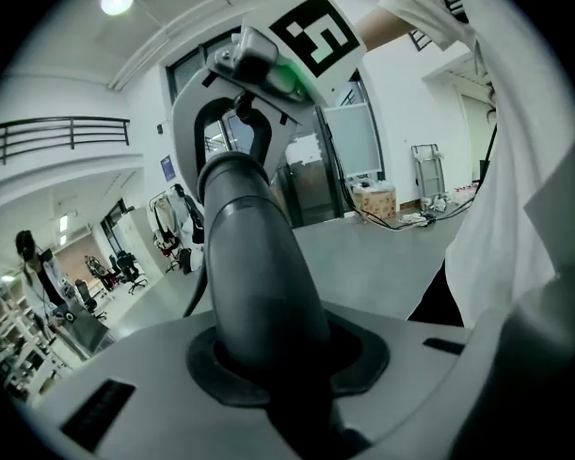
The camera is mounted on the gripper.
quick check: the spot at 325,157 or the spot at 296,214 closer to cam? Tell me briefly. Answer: The spot at 325,157, it seems.
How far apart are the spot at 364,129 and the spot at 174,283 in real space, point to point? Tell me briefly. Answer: Best guess: 431cm.
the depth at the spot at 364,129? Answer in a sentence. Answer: Its depth is about 204cm.
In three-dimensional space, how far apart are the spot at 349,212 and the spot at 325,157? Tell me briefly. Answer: ~111cm
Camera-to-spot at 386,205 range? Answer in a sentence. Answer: It's roughly 202cm from the lens.
